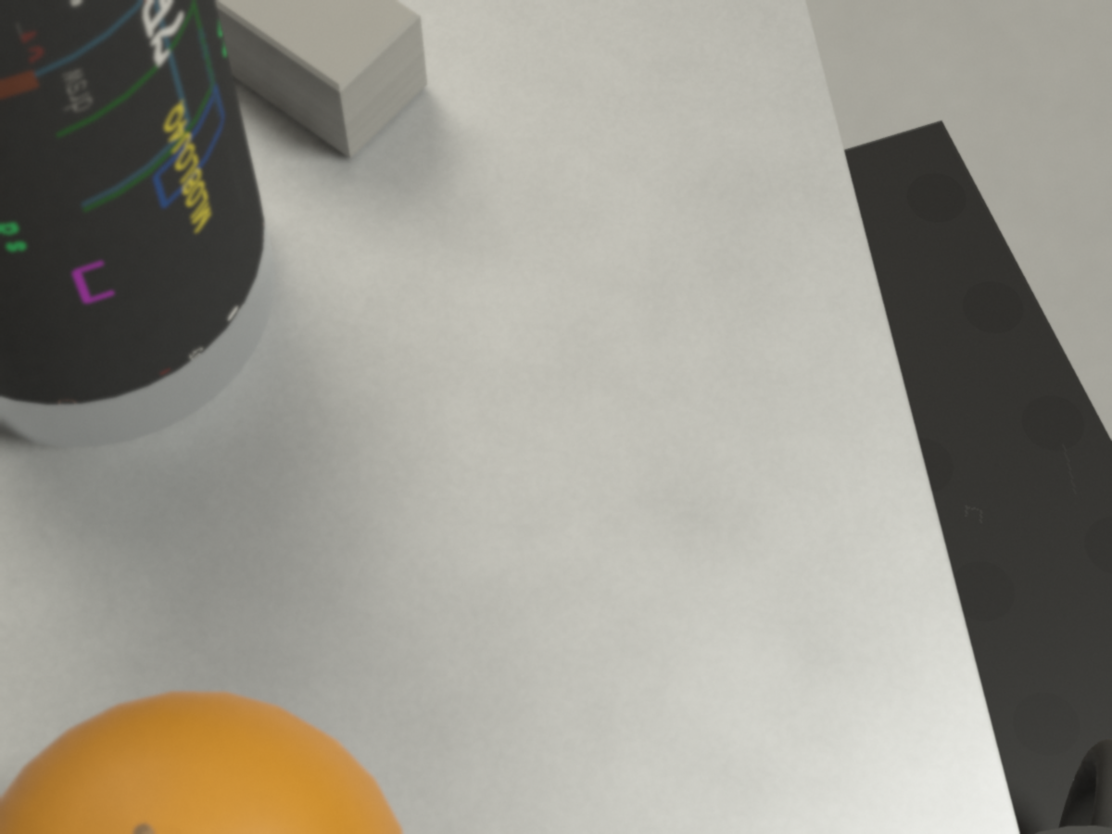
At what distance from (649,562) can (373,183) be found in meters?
0.087

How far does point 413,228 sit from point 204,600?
7.7cm

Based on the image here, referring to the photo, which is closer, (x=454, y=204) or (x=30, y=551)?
(x=30, y=551)

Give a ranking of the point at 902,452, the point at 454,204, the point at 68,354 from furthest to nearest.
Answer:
the point at 454,204 → the point at 902,452 → the point at 68,354

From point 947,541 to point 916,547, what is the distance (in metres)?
0.315

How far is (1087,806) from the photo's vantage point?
57.9cm

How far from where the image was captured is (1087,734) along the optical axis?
2.073 ft

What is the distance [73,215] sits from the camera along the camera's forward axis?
0.305m

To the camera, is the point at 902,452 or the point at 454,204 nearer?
the point at 902,452

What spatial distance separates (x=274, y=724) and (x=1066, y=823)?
1.143 feet

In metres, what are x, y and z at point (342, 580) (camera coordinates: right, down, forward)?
(-0.034, 0.026, 0.350)

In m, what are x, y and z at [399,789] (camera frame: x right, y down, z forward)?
(-0.024, 0.057, 0.334)

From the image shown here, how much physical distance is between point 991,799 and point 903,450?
60 millimetres

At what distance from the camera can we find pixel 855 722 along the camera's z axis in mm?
339

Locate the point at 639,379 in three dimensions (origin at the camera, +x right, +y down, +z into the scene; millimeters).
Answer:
(14, -6, 367)

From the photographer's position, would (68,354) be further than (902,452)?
No

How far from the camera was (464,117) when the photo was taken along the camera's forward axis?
39.2 cm

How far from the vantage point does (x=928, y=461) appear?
673mm

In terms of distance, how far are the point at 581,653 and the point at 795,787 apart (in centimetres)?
3.9

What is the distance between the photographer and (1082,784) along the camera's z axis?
57.4cm

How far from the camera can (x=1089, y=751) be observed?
1.854 feet

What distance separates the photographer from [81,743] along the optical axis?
11.29 inches

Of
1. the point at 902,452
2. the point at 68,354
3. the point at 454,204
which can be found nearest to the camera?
the point at 68,354
